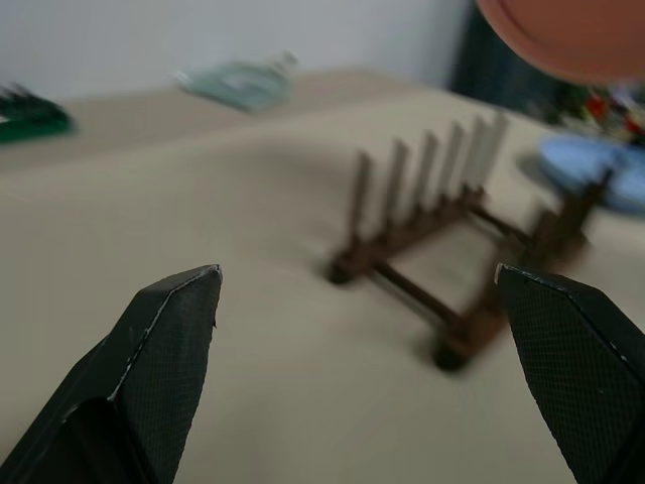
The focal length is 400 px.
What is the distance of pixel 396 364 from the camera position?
231mm

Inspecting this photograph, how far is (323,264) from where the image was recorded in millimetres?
301

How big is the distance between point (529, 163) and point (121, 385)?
55.2 cm

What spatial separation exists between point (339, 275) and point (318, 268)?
0.020 m

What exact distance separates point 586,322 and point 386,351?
177 mm

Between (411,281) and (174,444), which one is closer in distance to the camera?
(174,444)

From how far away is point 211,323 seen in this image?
9.6 centimetres

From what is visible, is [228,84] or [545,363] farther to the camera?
[228,84]

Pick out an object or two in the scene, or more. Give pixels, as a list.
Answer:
- blue plate (590, 163)

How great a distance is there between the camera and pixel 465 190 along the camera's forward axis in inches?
15.47

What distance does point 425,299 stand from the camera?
26.5 centimetres

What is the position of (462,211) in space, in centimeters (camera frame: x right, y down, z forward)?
(13.3, -3.0, 38.0)

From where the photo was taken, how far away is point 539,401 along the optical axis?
8.5 cm

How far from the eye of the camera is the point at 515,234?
0.365 metres

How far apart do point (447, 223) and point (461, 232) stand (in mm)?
15

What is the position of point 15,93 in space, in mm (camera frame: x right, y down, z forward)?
(-370, -181, 474)

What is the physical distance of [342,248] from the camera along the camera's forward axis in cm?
29.1

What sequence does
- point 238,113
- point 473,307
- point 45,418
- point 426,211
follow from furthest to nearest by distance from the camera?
1. point 238,113
2. point 426,211
3. point 473,307
4. point 45,418
